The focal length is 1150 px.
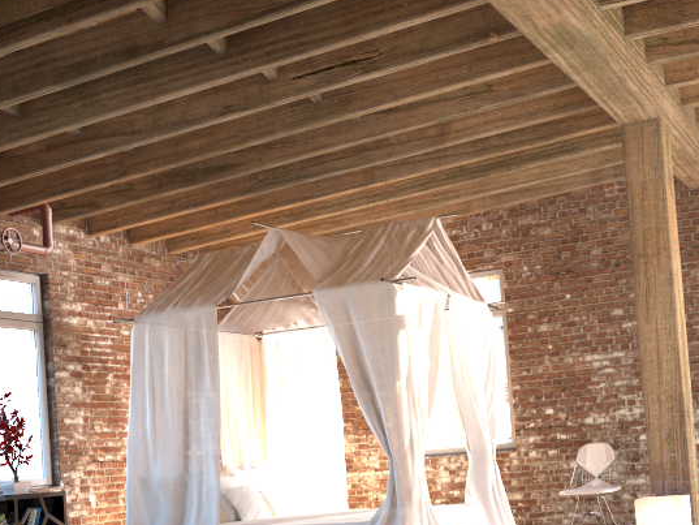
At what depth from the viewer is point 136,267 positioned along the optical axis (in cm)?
1111

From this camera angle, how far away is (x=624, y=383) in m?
10.5

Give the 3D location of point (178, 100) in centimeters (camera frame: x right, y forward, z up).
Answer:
(-115, 805, 107)

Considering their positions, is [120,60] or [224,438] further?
[224,438]

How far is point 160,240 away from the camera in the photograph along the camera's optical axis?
1153 cm

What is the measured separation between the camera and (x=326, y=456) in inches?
392

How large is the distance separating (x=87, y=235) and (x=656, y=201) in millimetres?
5171

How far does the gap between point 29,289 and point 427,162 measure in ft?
11.5

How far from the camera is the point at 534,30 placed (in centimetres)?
628

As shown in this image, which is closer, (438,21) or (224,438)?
(438,21)

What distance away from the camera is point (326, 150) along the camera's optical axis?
885cm

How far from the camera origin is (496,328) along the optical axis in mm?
11294

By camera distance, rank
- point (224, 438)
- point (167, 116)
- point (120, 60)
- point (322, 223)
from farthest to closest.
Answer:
point (322, 223), point (224, 438), point (167, 116), point (120, 60)

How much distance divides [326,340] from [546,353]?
2259mm

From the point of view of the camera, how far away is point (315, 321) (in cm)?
1011

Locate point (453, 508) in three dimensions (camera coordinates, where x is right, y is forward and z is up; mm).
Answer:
(797, 8590, -1871)

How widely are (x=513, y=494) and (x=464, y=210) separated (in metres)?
2.84

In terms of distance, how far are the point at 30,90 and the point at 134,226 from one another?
3382mm

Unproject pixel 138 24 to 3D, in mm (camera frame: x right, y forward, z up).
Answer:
(-1181, 6772, 1320)

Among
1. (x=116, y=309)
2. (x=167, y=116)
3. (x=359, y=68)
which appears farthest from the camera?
(x=116, y=309)

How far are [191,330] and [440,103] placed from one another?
2.44 m

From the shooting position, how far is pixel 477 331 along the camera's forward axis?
29.5 feet

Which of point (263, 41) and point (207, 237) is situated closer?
point (263, 41)
